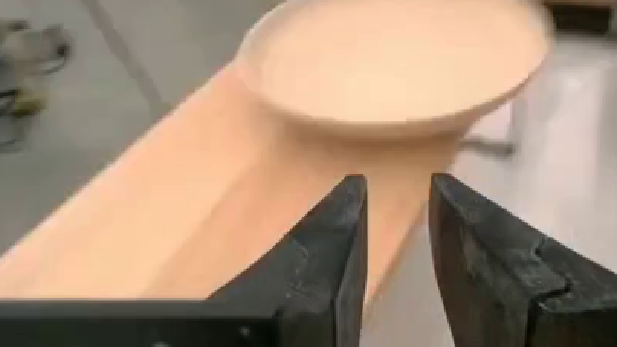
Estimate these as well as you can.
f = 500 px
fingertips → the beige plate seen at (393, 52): 25.6 cm
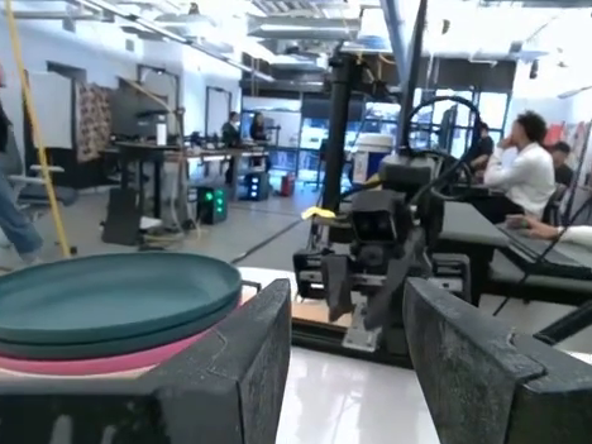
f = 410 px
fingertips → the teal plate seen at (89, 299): 32.9 cm
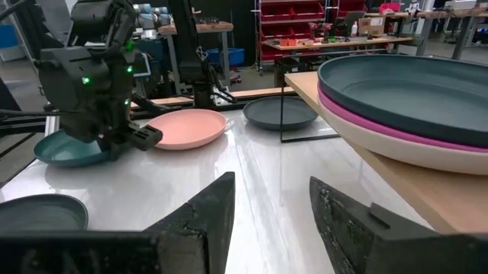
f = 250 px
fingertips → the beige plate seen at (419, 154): 11.1 cm
